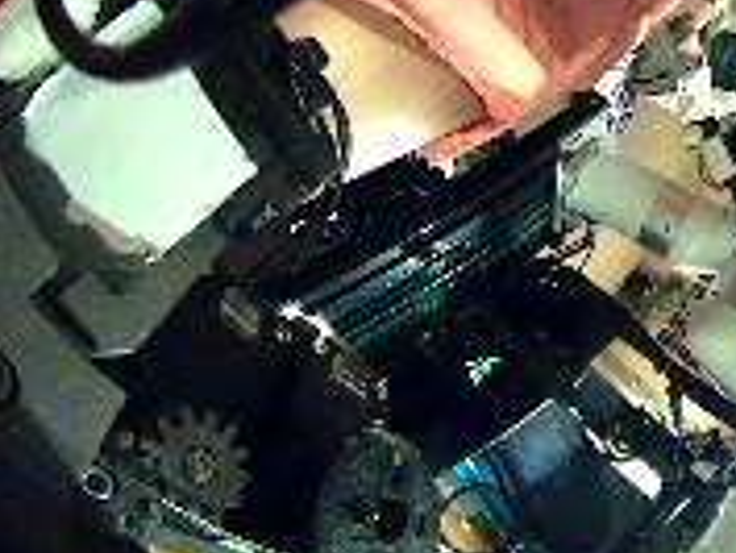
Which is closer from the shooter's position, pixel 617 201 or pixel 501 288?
pixel 617 201

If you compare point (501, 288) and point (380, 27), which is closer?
point (380, 27)

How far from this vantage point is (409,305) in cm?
39.9

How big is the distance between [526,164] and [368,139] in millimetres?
234

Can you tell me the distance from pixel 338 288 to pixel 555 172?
0.970 feet

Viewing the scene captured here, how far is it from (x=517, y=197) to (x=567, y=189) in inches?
3.44

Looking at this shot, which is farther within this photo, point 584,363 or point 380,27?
point 584,363

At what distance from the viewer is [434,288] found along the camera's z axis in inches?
15.61

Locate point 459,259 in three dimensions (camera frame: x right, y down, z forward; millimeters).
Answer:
(109, -16, 379)

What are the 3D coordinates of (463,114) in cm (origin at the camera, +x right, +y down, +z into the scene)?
(6.4, -10.2, 18.1)

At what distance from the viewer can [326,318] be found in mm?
349

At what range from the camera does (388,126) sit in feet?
0.55

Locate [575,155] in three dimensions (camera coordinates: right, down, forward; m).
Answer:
(0.267, -0.132, 0.331)

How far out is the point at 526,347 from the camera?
34.8 centimetres

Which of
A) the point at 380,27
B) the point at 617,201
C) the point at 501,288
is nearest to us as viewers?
the point at 380,27

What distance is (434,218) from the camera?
32.0 cm

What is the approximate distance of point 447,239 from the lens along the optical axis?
0.34m

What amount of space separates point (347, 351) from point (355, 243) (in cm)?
14.6

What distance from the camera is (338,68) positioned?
13.5 centimetres

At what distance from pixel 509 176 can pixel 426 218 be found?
0.11m

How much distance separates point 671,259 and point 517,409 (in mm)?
241

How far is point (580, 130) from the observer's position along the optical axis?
0.31m

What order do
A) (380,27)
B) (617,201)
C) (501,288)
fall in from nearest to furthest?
(380,27)
(617,201)
(501,288)
